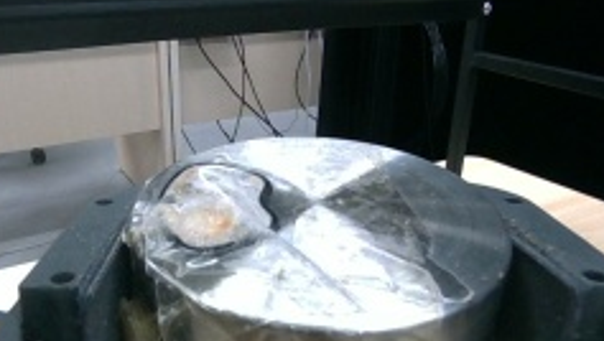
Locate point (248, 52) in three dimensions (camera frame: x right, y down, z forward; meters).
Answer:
(-0.166, -0.359, 1.676)

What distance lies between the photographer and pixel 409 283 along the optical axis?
0.073 metres

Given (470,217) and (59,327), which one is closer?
(59,327)

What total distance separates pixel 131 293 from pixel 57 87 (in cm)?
150.2

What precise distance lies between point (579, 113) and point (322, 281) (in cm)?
95.3

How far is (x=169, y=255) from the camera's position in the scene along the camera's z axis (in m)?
0.075

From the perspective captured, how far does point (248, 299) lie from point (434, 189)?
1.65 inches

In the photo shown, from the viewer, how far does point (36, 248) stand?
1.597 metres

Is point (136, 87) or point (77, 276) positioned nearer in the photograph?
point (77, 276)

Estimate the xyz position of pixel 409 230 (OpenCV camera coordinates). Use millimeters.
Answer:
(16, 9, 85)

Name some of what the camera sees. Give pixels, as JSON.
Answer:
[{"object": "silver-lidded glass jar", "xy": [319, 260]}]

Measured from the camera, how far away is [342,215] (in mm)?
87

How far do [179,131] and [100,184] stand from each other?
0.580 meters

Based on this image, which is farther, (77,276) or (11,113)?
(11,113)

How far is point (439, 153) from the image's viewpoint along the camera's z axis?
1532 millimetres

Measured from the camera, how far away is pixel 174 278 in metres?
0.071

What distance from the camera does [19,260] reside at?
1522 mm

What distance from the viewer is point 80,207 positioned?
6.115 feet
